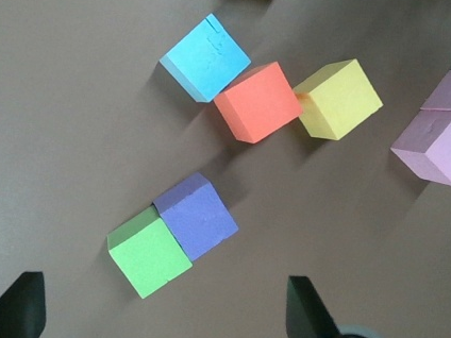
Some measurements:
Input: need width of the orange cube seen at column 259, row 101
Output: Roughly 80mm
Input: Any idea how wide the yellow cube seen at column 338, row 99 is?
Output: Roughly 84mm
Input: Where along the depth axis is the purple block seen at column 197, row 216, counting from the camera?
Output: Roughly 404mm
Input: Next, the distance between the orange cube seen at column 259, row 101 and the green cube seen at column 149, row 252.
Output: Roughly 182mm
